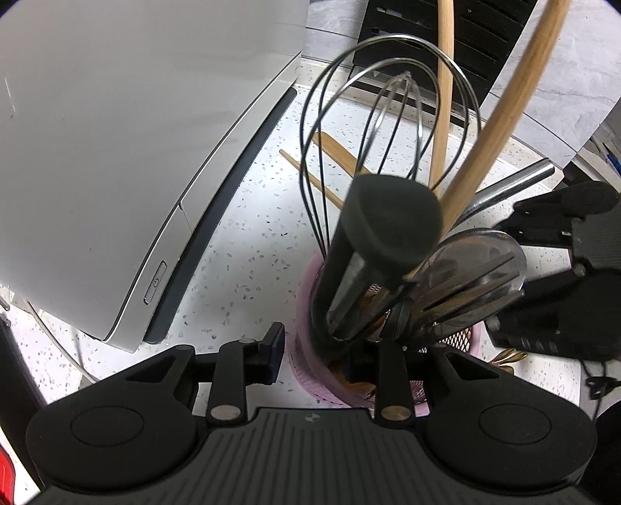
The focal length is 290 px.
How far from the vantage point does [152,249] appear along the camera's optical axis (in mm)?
154

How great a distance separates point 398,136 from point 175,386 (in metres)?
0.363

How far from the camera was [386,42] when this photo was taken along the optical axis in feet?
0.788

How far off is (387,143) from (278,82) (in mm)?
148

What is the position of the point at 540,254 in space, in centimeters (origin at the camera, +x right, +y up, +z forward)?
(29.6, 0.8, 28.4)

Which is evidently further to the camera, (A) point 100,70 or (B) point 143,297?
(B) point 143,297

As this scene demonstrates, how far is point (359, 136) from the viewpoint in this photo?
0.322 meters

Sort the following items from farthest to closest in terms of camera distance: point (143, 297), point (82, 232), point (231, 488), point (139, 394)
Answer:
point (143, 297)
point (82, 232)
point (139, 394)
point (231, 488)

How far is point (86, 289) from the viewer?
101 millimetres

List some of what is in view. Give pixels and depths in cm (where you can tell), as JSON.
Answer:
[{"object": "wire whisk", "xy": [419, 123]}, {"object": "pink mesh utensil holder", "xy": [306, 303]}, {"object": "metal slotted turner", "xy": [473, 272]}, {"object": "large white appliance", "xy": [116, 155], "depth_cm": 9.5}]

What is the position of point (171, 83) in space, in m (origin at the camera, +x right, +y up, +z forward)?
(-0.068, 0.087, 0.110)

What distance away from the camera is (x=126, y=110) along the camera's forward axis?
3.51 inches

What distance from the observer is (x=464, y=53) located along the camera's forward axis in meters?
0.218

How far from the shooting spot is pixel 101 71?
6.4cm

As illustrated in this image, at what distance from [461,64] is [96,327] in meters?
0.393

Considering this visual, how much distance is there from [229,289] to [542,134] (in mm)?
473

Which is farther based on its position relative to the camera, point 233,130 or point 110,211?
point 233,130

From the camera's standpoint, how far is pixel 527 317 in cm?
12.5
